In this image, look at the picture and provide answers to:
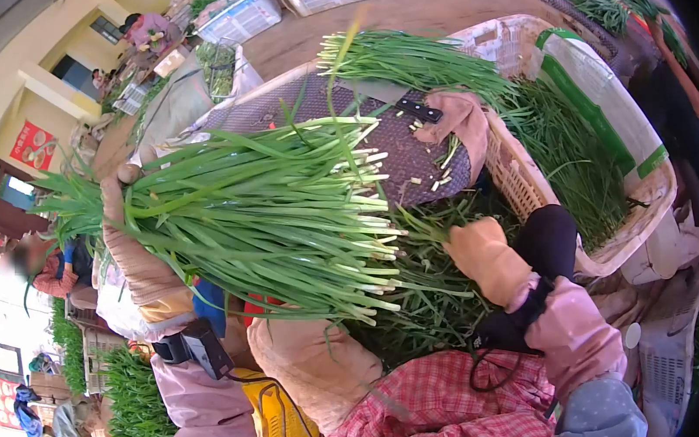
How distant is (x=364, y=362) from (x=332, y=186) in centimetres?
33.1

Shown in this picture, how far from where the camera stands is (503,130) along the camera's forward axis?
1.500 feet

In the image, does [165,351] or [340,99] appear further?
[340,99]

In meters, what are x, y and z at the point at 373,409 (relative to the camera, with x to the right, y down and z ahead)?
(0.047, 0.308, 0.355)

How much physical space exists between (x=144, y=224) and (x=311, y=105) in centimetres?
50.9

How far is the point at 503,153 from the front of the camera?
1.732 feet

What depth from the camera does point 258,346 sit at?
1.314ft

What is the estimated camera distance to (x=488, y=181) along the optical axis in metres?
0.679

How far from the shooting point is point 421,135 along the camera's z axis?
0.487 metres

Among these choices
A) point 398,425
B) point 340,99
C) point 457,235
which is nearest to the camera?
point 398,425

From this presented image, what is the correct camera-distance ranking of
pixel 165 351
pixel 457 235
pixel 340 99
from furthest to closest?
pixel 340 99, pixel 457 235, pixel 165 351

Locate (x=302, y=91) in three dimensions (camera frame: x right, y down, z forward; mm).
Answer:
(-116, -329, 633)

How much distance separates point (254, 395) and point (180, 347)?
0.349 metres

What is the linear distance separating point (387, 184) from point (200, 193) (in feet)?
1.127

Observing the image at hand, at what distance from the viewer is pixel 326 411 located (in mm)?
366

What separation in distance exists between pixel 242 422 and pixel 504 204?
0.757 metres

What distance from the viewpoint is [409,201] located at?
46.6 centimetres

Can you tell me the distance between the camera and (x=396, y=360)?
46.6 cm

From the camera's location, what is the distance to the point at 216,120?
729 mm

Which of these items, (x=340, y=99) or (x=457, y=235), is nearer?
(x=457, y=235)

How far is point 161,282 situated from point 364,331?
45.2 centimetres

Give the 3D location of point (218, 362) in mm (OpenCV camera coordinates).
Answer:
(-129, 146, 219)
